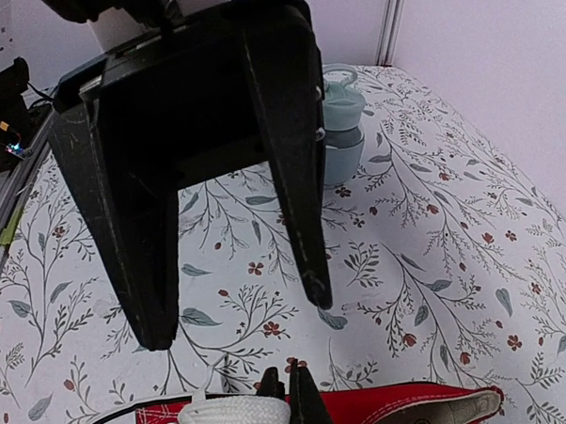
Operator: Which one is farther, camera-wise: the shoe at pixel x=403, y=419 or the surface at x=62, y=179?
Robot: The surface at x=62, y=179.
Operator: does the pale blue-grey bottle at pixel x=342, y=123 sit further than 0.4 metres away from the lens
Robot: Nope.
